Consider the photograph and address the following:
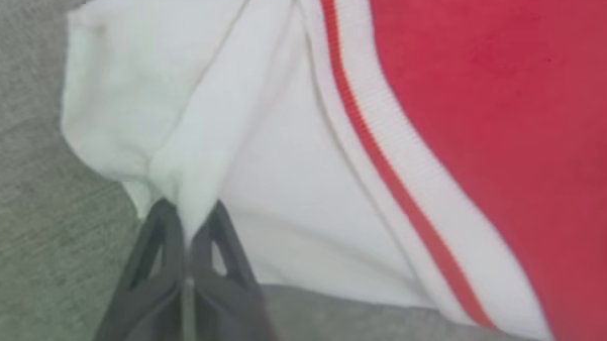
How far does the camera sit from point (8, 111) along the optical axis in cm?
9.9

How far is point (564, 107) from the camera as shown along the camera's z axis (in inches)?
5.06

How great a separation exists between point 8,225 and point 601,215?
0.130m

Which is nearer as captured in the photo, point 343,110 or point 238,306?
point 238,306

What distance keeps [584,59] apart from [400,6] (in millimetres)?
49

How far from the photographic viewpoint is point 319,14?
0.113 meters

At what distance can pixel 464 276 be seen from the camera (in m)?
0.113

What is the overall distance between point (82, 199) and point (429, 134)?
7.8 cm

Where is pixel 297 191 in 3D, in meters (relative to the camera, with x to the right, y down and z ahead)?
(-0.002, 0.004, 0.108)

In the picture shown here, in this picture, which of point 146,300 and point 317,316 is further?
point 317,316

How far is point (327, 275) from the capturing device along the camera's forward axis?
0.370 feet

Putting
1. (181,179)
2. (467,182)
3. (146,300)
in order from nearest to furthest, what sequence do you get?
(146,300) → (181,179) → (467,182)

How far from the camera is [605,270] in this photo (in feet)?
0.387

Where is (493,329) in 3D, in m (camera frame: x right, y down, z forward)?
(0.045, 0.038, 0.127)

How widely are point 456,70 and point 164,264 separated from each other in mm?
82

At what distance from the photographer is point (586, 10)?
137 millimetres

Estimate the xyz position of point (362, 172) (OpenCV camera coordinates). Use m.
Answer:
(0.012, 0.000, 0.111)

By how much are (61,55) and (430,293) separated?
9.8cm

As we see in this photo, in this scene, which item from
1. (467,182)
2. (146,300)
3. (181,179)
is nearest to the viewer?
(146,300)

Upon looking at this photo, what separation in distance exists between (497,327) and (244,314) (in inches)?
2.81

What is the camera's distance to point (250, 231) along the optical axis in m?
0.106

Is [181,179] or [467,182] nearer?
[181,179]

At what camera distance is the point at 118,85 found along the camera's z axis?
0.327ft
